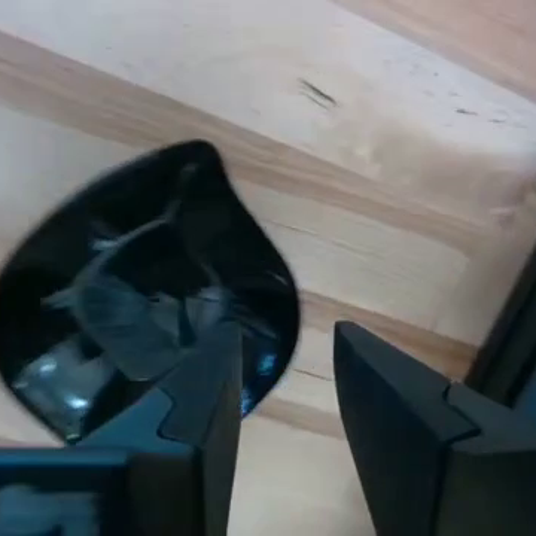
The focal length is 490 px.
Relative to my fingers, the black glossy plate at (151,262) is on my left.
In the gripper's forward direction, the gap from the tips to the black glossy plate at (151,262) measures 0.05 m.
